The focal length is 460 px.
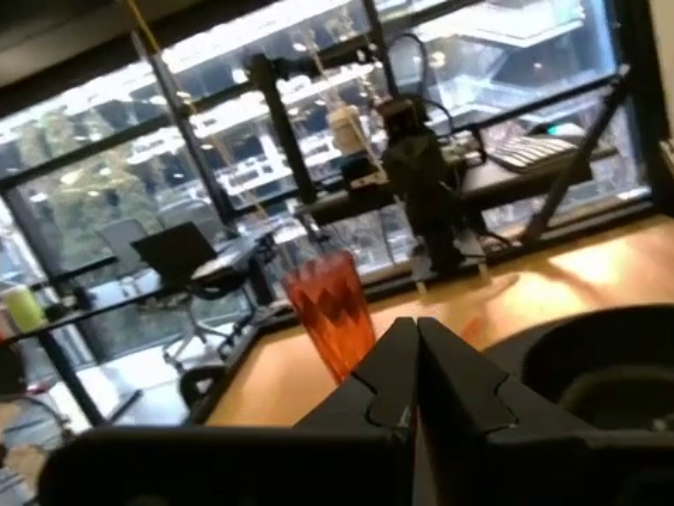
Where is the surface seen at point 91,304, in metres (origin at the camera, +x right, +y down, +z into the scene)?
(-1.197, 0.253, 2.323)

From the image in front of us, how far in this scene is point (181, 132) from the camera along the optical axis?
339.6cm

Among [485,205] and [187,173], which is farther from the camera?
[187,173]

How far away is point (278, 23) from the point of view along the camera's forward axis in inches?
121.61

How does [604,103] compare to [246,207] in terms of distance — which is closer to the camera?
[604,103]

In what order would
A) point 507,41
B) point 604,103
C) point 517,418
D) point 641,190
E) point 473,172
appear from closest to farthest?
point 517,418 → point 604,103 → point 641,190 → point 473,172 → point 507,41

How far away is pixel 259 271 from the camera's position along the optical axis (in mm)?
2297

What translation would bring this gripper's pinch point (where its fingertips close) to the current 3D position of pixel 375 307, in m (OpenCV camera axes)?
(0.048, 0.072, 0.665)

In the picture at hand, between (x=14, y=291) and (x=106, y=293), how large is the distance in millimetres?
399

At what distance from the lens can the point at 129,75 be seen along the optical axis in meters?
3.314

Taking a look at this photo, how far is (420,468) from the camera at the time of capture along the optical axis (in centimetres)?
38.4

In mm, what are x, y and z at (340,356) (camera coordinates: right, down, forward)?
(5, 122, 536)

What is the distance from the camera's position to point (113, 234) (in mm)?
3221

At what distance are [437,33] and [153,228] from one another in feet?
8.291

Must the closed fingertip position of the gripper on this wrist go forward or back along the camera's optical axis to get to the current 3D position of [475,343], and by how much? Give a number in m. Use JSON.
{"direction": "forward", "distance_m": 0.436}

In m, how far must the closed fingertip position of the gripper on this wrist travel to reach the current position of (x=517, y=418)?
0.050

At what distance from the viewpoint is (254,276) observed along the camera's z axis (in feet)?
7.567

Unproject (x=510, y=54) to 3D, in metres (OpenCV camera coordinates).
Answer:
(1.209, -1.384, 3.068)

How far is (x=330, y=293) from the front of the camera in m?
0.514

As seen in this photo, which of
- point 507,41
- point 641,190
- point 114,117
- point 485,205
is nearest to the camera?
point 641,190

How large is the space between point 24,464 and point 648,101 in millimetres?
2832

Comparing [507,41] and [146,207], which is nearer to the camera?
[507,41]

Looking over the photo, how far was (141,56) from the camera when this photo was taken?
3.146 m

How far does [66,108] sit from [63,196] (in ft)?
2.104

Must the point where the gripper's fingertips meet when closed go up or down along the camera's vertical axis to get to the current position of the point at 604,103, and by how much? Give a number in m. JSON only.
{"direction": "up", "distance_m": 0.247}

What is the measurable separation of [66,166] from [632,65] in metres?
3.813

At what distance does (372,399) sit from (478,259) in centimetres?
71.1
